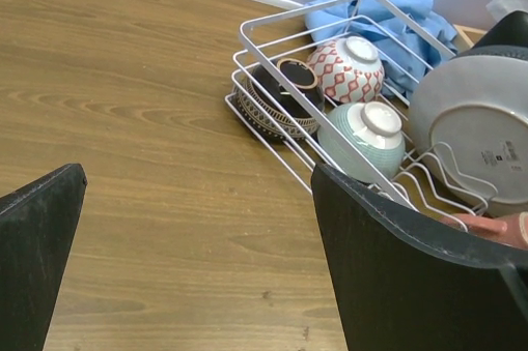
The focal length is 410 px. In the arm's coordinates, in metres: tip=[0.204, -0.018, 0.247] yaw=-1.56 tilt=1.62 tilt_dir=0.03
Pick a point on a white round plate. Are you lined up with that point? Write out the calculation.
White round plate: pixel (477, 103)
Going straight down, the gripper lands at: (116, 342)
Error right in the picture ≈ 0.317 m
Error up in the picture ≈ 0.213 m
Picture right, in the arm's axes = (cos(yaw), sin(yaw)) = (cos(-1.56), sin(-1.56)) = (0.011, -1.000)
Picture up, in the arm's axes = (-sin(yaw), cos(yaw)) = (1.000, 0.011)
Move = error right × picture right + error up × picture up = 0.317 × (0.011, -1.000) + 0.213 × (1.000, 0.011) = (0.216, -0.315) m
New position = tip + move = (0.204, -0.018) + (0.216, -0.315) = (0.420, -0.333) m
Distance to move = √(0.216² + (-0.315)²) = 0.382 m
Lined up (within 0.02 m)? 0.382 ≥ 0.02, so no
